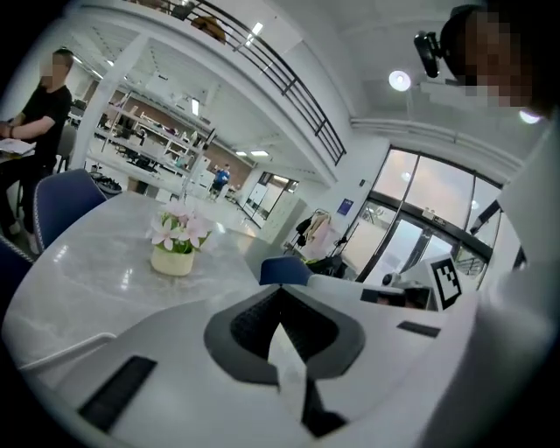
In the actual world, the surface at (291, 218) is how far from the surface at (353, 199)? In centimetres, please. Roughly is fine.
183 centimetres
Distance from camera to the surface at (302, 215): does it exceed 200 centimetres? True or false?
True
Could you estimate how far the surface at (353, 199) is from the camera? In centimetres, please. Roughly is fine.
318 centimetres
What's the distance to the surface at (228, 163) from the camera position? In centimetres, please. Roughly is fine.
544 centimetres
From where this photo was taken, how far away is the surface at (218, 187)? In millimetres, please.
5293 millimetres
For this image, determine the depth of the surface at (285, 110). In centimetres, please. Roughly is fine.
197 centimetres
